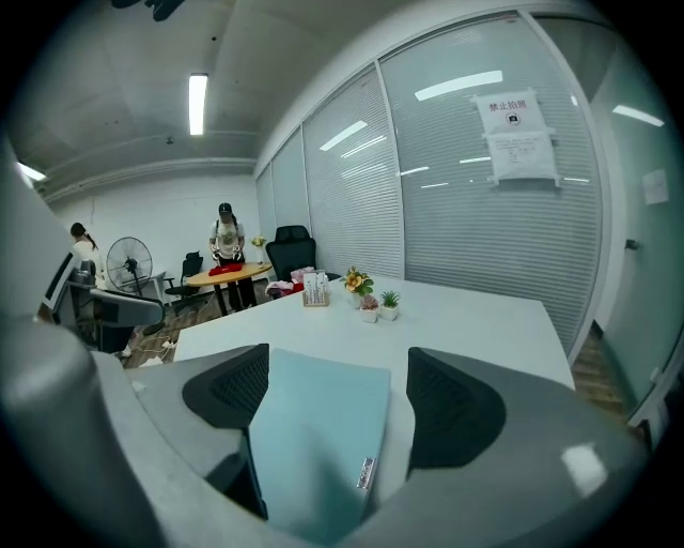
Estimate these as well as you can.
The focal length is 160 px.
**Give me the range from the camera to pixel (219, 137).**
226.4 cm

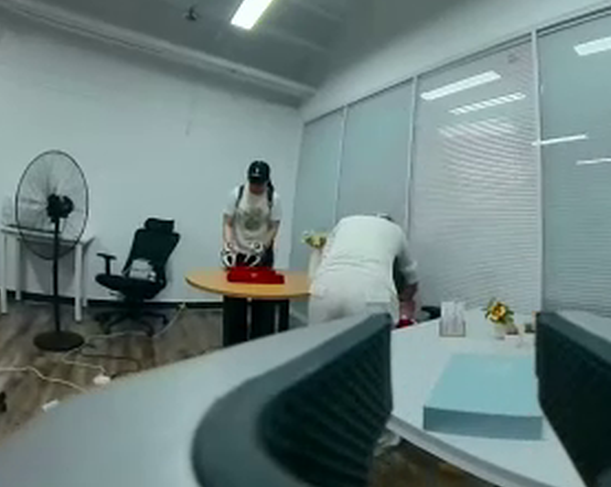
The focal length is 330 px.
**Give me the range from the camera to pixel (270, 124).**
427.7 cm

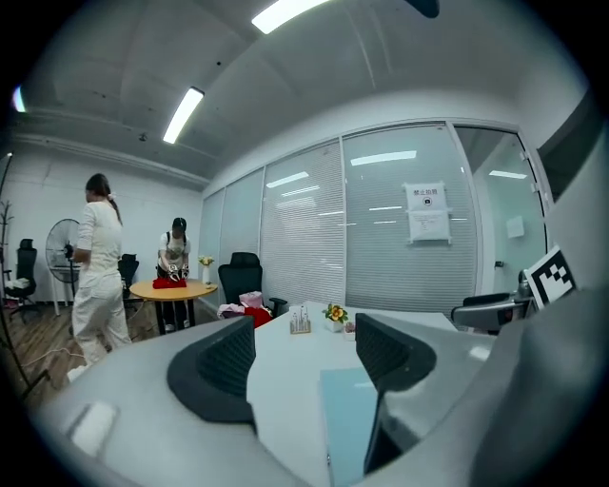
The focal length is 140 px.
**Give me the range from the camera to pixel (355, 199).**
118.2 cm

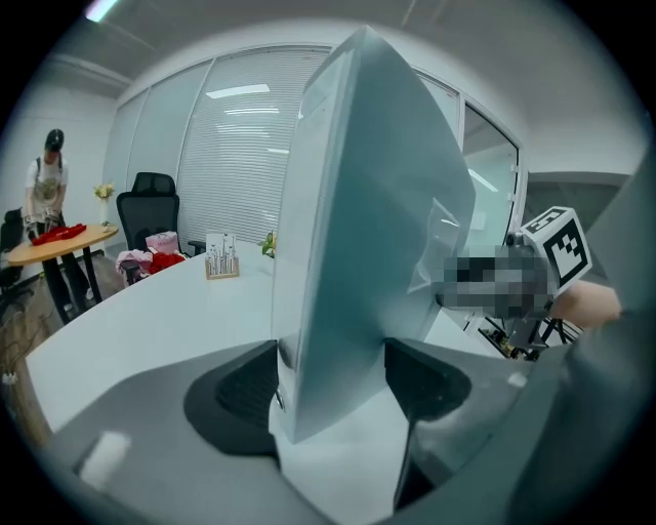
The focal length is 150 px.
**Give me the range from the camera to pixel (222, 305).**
31.1 cm

